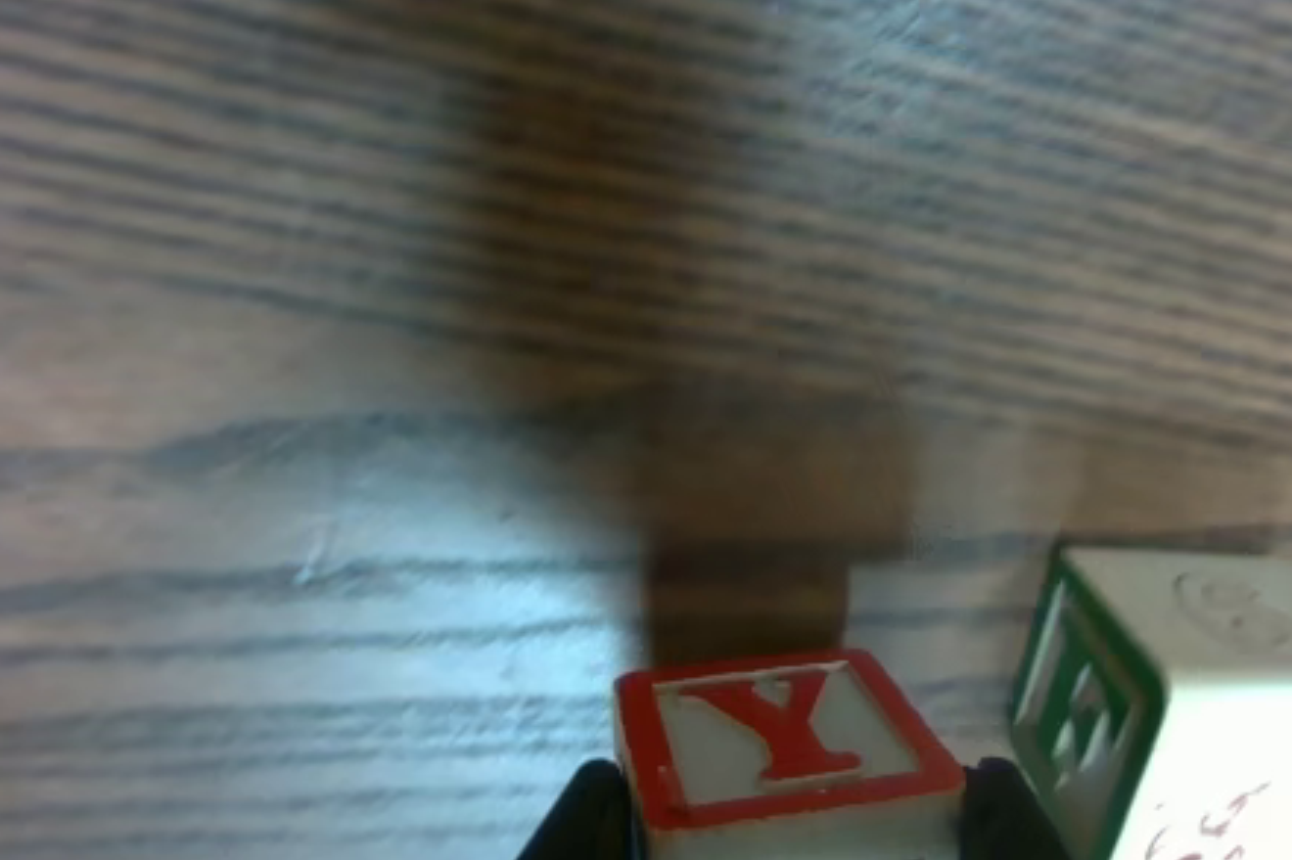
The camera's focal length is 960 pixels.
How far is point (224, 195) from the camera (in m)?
0.089
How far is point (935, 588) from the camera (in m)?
0.117
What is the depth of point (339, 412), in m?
0.099
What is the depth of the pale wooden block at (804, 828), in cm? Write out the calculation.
True size ≈ 2.8 cm
Endpoints: (643, 831), (954, 826)
Size in the image = √((954 − 643)² + (831 − 826)²) = 311 px
Distance = focal length × true size ÷ size in the image = 960 × 2.8 ÷ 311 = 8.6 cm
